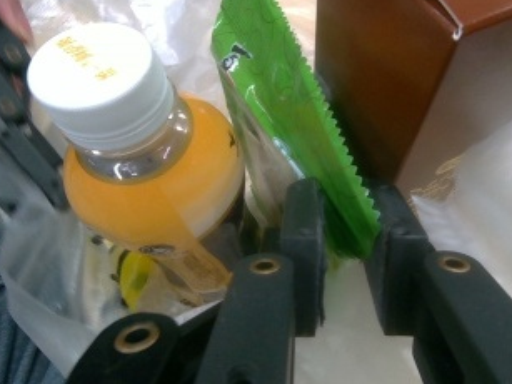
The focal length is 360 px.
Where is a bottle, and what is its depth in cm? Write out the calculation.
Location: (152, 162)
Endpoints: (37, 53), (213, 229)
Apparent size = √((213 − 37)² + (229 − 53)²) = 249 px
True size ≈ 6.7 cm
Depth = focal length × true size ÷ apparent size = 360 × 6.7 ÷ 249 = 9.7 cm
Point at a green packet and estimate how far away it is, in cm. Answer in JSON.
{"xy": [291, 139], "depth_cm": 10.1}
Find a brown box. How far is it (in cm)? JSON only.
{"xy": [446, 55], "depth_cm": 7.9}
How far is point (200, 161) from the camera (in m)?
0.11
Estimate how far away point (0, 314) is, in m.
0.26
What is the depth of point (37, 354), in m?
0.27
